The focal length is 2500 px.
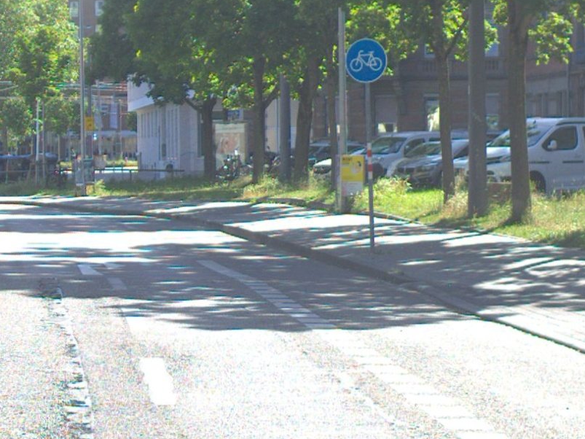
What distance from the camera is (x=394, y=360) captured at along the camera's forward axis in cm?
1801

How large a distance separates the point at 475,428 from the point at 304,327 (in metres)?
7.21

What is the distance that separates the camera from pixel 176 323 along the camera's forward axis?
70.0ft

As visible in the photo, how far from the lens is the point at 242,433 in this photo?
13.5 m

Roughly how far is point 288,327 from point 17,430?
7.73 meters

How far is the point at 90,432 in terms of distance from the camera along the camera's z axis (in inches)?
535

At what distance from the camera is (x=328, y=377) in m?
16.8

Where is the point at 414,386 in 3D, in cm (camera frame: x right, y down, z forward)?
(79, 107, 1628)

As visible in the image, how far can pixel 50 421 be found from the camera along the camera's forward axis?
13.9 meters

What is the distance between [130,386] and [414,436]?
287cm

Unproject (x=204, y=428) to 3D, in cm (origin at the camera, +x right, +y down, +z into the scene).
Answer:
(-48, 114, 1367)

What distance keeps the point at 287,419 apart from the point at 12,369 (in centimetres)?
326

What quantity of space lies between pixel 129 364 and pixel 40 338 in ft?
7.23

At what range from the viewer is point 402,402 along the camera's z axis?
15235 mm

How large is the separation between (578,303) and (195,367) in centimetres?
784

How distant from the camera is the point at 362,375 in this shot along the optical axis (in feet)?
55.8

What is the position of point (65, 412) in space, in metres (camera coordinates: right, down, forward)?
(-1.31, 1.10, 14.40)

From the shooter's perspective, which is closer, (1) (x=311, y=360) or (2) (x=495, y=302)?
(1) (x=311, y=360)

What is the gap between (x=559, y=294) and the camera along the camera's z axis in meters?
25.2
